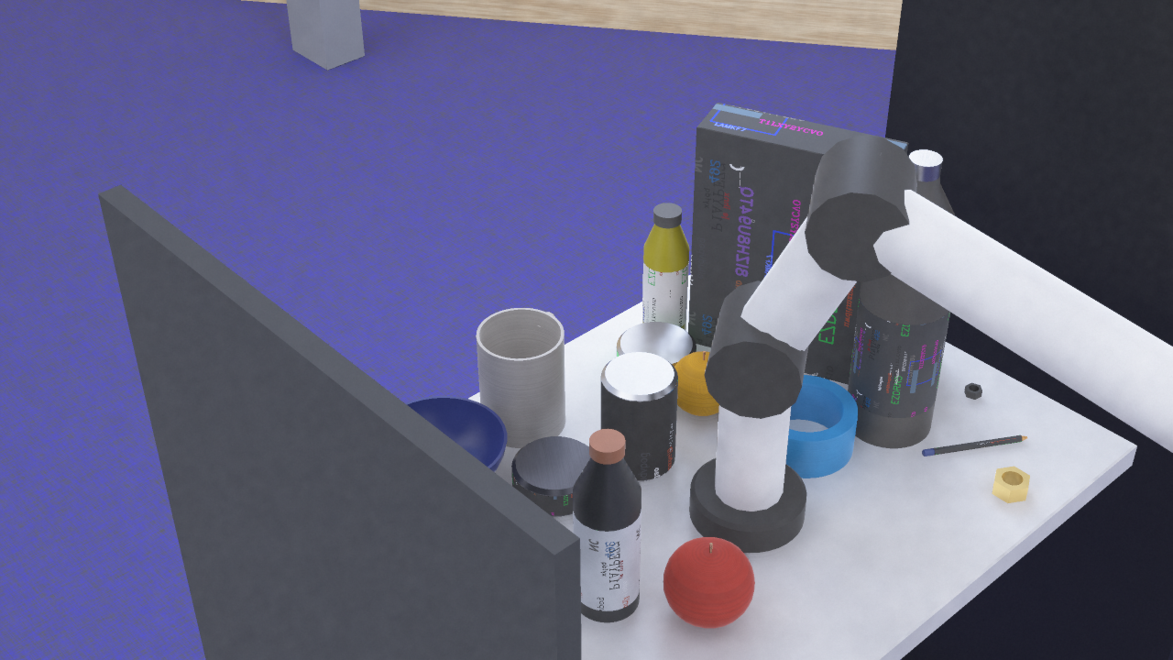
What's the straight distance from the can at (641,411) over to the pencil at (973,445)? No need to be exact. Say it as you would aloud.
thirty-five centimetres
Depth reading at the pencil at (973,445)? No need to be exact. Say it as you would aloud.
one hundred fifty-three centimetres
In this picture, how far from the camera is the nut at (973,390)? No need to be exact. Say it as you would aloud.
one hundred sixty-one centimetres
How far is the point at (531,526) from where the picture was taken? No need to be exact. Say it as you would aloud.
ninety centimetres
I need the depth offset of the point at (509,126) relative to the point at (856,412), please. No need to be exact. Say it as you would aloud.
two hundred twenty-seven centimetres
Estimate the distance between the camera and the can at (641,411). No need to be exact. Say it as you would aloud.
one hundred forty-four centimetres
